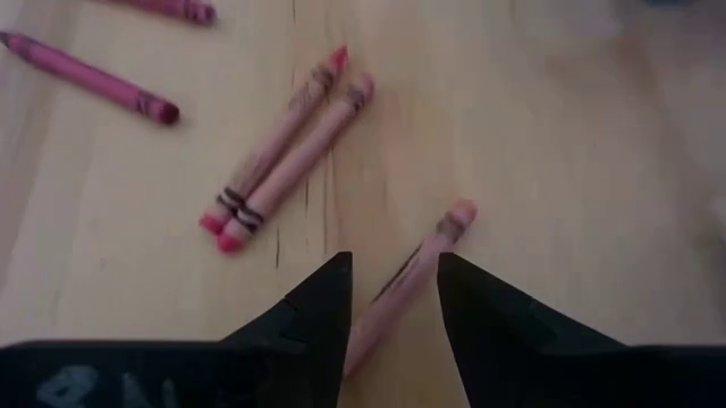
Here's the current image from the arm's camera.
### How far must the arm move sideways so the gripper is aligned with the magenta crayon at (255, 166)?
Left 0.050 m.

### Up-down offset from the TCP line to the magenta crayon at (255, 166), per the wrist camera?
Up 0.024 m.

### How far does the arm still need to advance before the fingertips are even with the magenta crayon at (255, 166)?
0.032 m.

